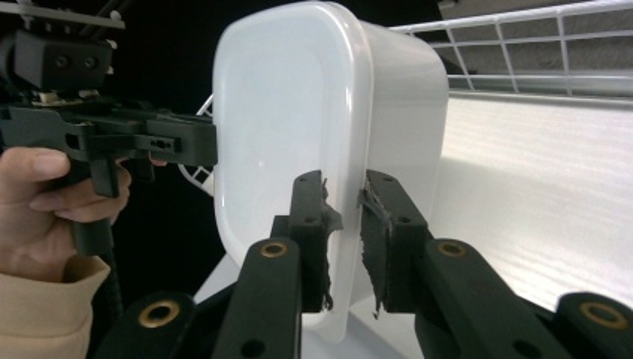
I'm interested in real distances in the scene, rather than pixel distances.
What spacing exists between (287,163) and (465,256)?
11.4cm

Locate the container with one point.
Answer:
[284, 112]

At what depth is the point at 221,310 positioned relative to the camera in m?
0.060

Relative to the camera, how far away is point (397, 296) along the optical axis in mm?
80

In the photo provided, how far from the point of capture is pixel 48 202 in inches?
8.03

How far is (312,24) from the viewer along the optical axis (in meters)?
0.122

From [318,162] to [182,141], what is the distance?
102 millimetres

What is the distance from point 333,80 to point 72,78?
0.181 metres

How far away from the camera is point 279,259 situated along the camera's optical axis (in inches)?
2.62

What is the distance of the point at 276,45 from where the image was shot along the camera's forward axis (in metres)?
0.159

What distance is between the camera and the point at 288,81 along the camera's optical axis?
15.7 cm

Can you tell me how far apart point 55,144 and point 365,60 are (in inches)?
7.19

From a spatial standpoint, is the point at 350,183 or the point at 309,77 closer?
the point at 350,183

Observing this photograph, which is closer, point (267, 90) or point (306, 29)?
point (306, 29)

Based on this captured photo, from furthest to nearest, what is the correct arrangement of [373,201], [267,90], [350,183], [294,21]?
[267,90] > [294,21] > [350,183] > [373,201]

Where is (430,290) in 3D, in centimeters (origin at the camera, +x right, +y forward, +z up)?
(2.4, 6.8, -2.4)

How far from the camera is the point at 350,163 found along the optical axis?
0.370 feet

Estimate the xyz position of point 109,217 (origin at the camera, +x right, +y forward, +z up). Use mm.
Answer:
(-152, 238, -28)
